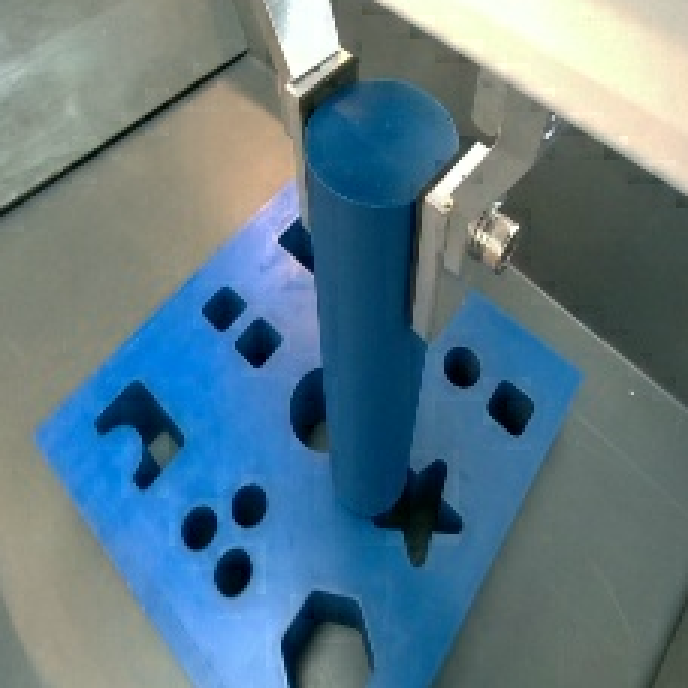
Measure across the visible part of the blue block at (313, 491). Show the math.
Physical size ~ 23.4 cm
Endpoints: (101, 369), (477, 587)
Size in the image = sqrt((477 - 101)**2 + (587 - 369)**2) = 435 px
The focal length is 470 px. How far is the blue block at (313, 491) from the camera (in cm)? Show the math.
Distance from the camera = focal length * physical size / size in the image = 470 * 23.4 / 435 = 25.3 cm
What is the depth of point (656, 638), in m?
0.261
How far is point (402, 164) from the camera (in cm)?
11.2
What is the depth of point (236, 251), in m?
0.325
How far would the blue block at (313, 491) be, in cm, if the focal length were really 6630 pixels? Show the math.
Distance from the camera = focal length * physical size / size in the image = 6630 * 23.4 / 435 = 356.6 cm
